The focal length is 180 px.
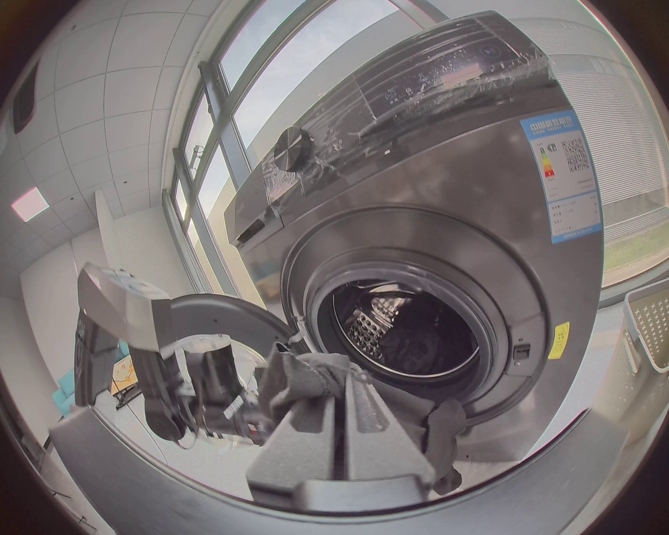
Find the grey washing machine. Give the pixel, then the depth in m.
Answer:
[447,195], 0.139 m

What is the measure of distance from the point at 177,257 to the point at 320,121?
3.86 m

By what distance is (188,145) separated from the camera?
1.65 metres

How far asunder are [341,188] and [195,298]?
0.34 meters

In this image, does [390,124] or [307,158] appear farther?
[307,158]

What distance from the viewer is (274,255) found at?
31.2 centimetres

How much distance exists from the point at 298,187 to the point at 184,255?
368.3cm

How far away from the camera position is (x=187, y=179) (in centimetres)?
196.0

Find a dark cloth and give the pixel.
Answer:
(306,376)

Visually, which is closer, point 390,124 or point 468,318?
point 390,124

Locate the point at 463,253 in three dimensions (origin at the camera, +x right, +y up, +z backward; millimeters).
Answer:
(126, 14, -154)

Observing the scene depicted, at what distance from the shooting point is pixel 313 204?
0.721 ft

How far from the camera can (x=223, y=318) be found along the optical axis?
31.1cm

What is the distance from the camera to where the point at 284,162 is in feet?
0.66

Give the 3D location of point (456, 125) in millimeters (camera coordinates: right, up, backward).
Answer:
(99, 116, -107)

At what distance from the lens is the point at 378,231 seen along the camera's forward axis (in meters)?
0.20

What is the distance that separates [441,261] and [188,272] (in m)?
3.82

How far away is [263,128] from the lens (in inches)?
40.49

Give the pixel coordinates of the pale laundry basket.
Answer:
(651, 327)

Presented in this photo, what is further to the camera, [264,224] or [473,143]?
[264,224]
